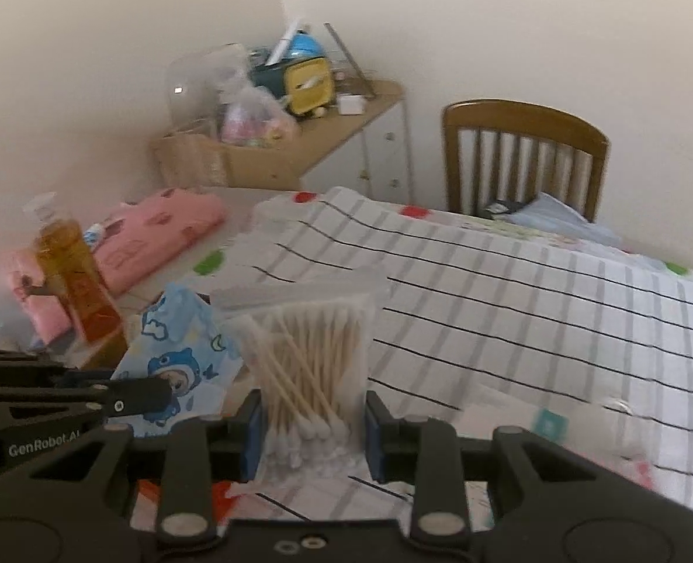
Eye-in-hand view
camera distance: the spot at x=173, y=505 less than the spot at x=362, y=180?
=> yep
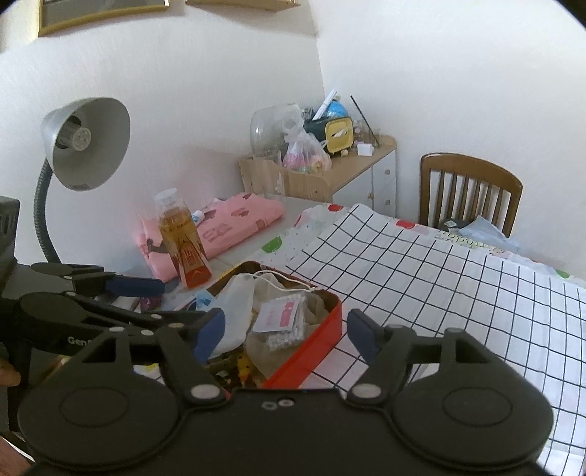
camera distance: the lamp at x=88, y=142 less than the spot at x=191, y=64?
=> yep
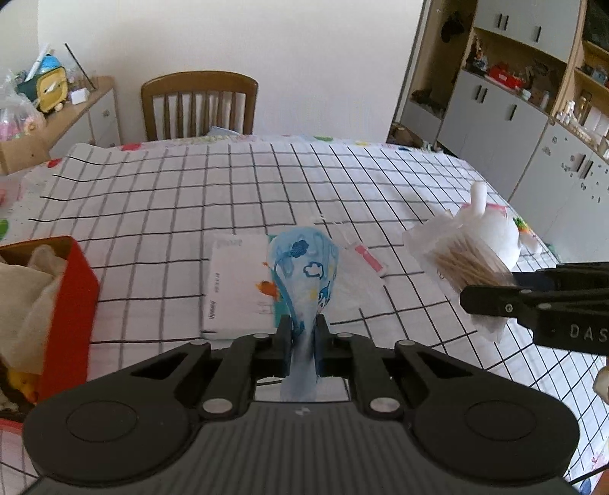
camera distance: the wooden chair at x=198, y=106 less than the spot at x=450, y=146?
=> yep
